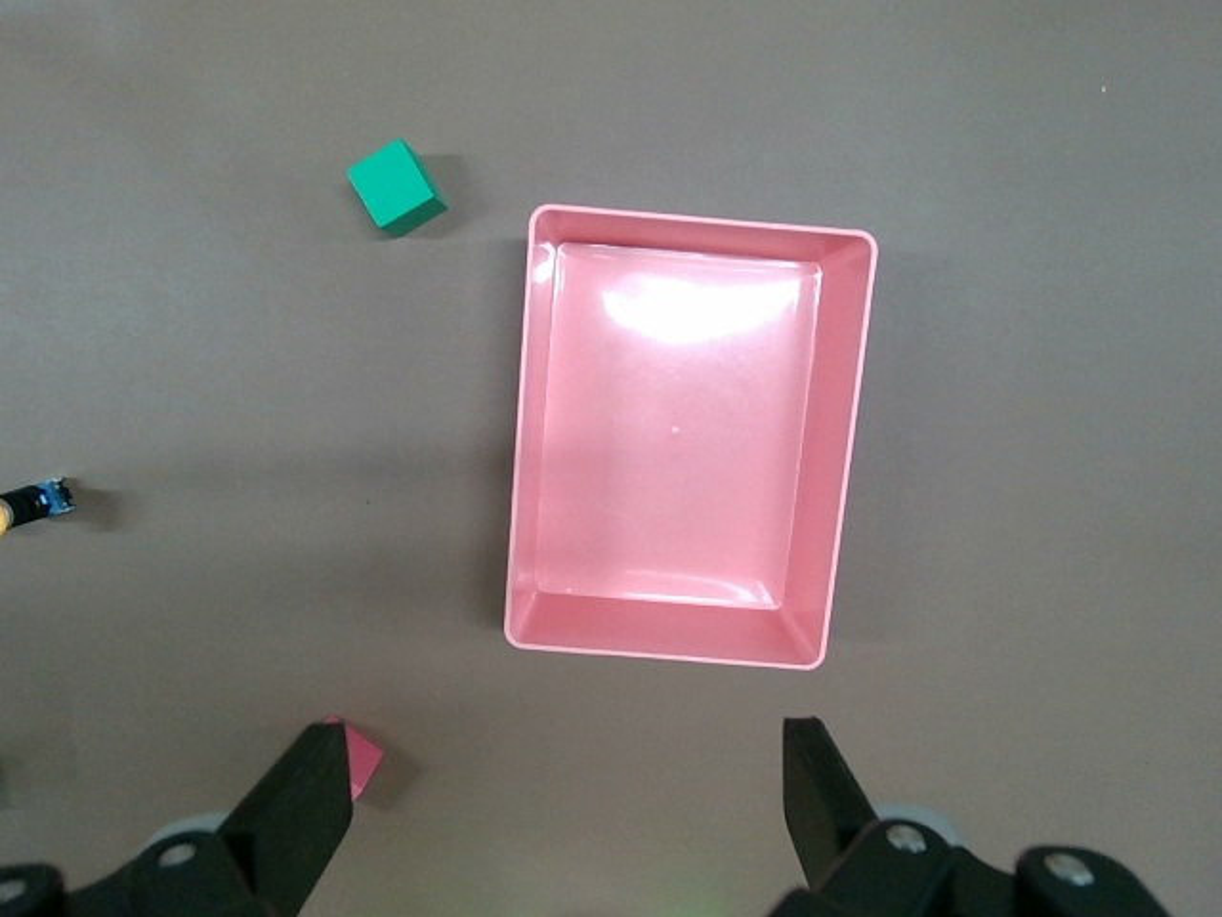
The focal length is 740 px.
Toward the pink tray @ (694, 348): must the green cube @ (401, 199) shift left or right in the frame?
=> right
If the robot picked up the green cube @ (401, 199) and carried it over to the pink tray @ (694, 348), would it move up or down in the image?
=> down
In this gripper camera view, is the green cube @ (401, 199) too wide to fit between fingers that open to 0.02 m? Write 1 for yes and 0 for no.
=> 1
